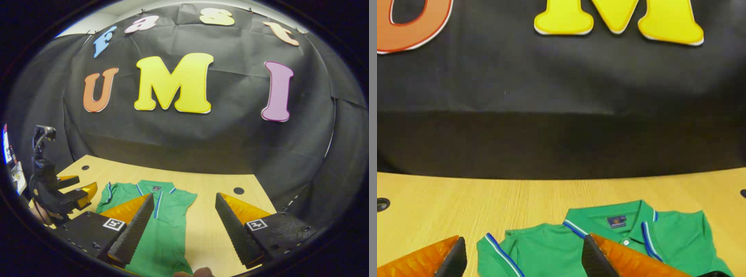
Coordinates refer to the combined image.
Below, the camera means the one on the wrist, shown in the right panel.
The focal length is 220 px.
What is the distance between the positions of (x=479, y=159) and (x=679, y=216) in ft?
1.267

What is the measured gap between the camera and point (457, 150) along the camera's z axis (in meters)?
0.391

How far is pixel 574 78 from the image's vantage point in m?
0.359

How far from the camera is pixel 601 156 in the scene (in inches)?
17.00

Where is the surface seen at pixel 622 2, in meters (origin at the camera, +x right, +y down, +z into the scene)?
(0.119, -0.264, 0.308)

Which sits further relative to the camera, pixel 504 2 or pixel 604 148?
pixel 604 148

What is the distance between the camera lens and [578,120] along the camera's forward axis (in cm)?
39.3

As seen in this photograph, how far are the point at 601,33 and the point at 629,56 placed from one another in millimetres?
69

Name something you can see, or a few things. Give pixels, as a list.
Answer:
- wooden table (417, 216)

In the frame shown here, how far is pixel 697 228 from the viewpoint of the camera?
0.282 metres

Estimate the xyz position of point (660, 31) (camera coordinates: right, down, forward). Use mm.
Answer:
(195, -217, 334)

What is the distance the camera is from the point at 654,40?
34.3 centimetres

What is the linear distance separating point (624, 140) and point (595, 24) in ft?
0.813

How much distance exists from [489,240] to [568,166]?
0.746ft

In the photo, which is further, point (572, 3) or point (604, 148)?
point (604, 148)

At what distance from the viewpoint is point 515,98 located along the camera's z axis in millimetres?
362

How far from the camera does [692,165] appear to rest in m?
0.483
